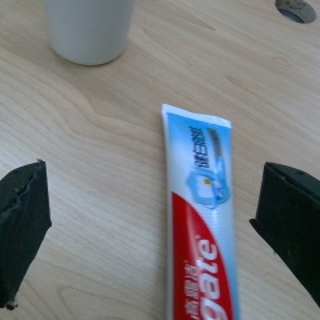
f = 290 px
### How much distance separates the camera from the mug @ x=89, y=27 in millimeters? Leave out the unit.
206

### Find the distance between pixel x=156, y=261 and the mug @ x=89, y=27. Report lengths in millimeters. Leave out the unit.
169

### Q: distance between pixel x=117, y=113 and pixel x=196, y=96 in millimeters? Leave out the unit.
72

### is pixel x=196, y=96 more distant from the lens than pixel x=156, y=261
yes

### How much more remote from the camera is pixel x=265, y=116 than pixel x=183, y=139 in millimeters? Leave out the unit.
53

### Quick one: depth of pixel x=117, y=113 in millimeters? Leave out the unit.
226

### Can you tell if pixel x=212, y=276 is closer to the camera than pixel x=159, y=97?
yes

